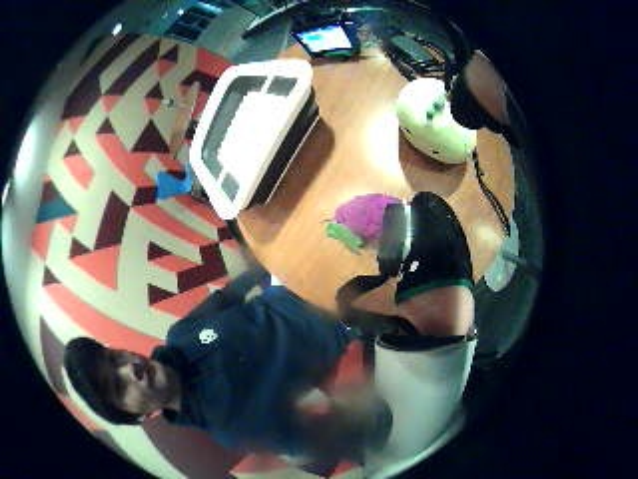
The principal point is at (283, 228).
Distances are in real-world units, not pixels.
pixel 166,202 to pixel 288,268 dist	2.31 meters
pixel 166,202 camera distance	1.86 meters
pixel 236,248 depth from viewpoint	2.07 meters
